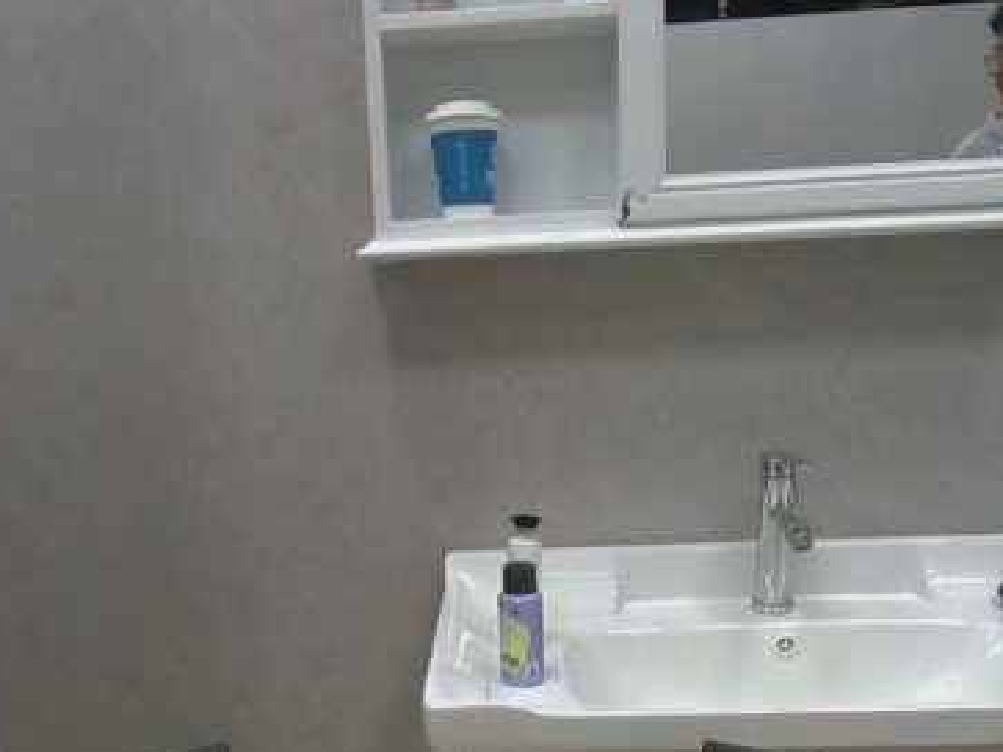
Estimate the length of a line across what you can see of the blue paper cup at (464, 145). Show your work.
Actual size ≈ 12.6 cm
Edges: (464, 100), (464, 217)
Size in the image = 217 - 100 = 117 px
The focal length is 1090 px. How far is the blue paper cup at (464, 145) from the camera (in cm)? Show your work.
Depth = focal length · actual size / size in the image = 1090 · 12.6 / 117 = 117.4 cm
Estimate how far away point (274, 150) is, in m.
1.33
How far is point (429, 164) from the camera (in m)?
1.31
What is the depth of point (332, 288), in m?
1.35
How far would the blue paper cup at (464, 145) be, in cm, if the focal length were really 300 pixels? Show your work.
Depth = focal length · actual size / size in the image = 300 · 12.6 / 117 = 32.3 cm
